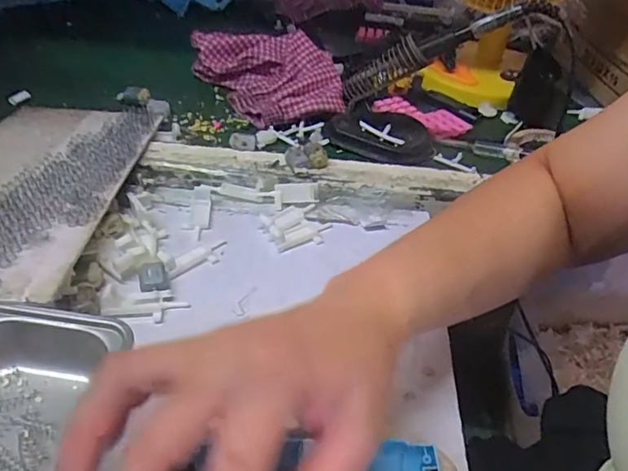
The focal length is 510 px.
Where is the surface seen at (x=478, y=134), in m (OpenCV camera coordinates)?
(0.196, -0.121, 0.610)

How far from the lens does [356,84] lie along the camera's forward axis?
529 millimetres

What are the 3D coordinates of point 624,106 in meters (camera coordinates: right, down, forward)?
(0.192, -0.080, 0.314)

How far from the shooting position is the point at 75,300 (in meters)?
0.37

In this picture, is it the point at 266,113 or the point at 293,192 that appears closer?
the point at 293,192

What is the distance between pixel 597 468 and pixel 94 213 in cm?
40.8

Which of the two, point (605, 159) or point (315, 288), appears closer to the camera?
point (605, 159)

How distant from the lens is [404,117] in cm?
60.7

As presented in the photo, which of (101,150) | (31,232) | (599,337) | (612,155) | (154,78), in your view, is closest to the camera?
(612,155)

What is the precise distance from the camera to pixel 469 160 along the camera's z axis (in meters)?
0.56

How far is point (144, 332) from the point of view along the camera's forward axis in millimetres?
375

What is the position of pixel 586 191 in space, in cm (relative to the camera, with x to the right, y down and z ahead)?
(17.5, -2.9, 32.6)

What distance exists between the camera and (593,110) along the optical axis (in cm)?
66.7

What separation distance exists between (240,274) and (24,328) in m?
0.15

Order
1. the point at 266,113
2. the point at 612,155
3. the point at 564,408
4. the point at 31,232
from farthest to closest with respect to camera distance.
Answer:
the point at 266,113
the point at 564,408
the point at 31,232
the point at 612,155

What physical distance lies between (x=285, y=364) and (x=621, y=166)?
247 mm

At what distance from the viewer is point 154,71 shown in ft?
2.59

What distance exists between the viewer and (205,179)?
0.50 m

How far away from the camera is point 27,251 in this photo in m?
0.36

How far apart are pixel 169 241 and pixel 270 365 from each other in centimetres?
28.2

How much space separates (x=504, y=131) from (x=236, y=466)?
55.5 centimetres

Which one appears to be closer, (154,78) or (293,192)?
(293,192)

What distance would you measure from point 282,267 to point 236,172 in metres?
0.12
